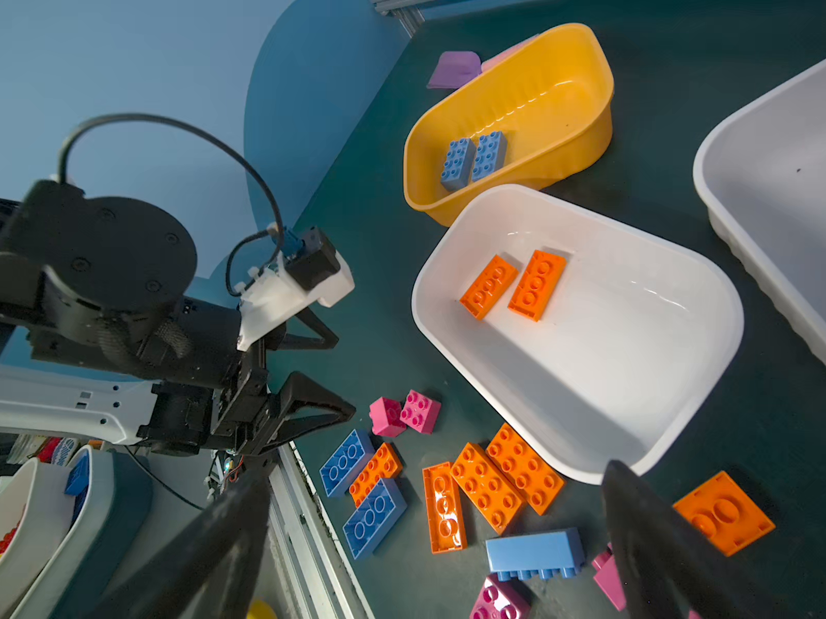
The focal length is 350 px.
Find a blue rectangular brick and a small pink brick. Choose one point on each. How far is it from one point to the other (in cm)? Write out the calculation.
Blue rectangular brick: pixel (546, 555), depth ≈ 24.2 cm
Small pink brick: pixel (498, 600), depth ≈ 25.9 cm
Offset across the image ≈ 5.3 cm
Depth offset = 25.9 - 24.2 = 1.7 cm
Straight-line distance = sqrt(offset across the image^2 + depth offset^2) = sqrt(5.3^2 + 1.7^2) = 5.6 cm
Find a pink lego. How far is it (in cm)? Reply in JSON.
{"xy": [385, 409], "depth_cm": 37.5}
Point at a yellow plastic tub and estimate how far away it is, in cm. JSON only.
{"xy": [543, 95], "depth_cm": 44.8}
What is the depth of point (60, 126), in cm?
51.5
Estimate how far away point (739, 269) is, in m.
0.265
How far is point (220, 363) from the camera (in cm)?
24.7
